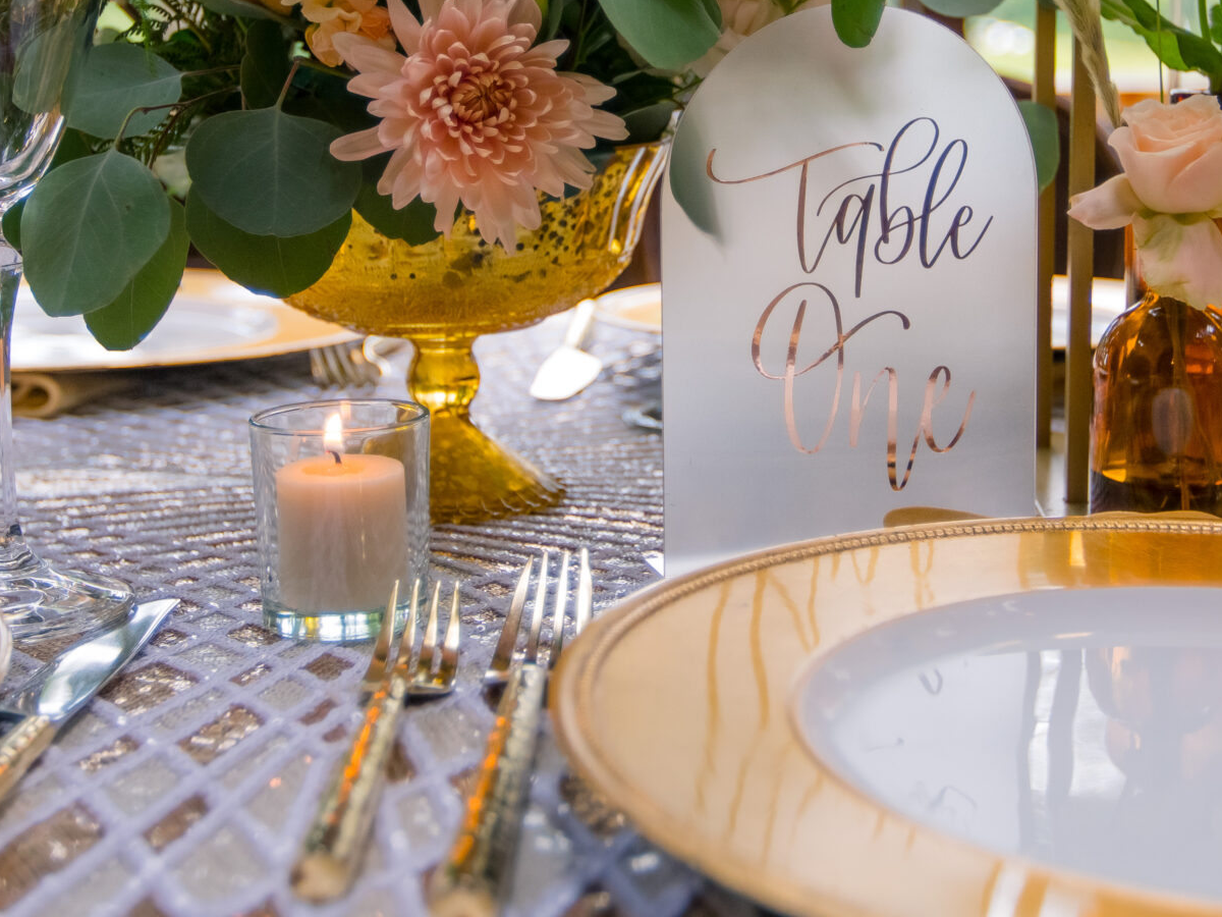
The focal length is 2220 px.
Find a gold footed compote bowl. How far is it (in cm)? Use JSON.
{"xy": [480, 307], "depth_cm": 77.1}
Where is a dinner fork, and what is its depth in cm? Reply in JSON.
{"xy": [508, 765], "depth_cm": 49.2}
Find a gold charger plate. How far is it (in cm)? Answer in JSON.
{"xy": [96, 356], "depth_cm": 99.8}
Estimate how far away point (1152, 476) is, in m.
0.71
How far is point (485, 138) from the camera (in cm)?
64.2
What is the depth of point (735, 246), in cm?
69.9
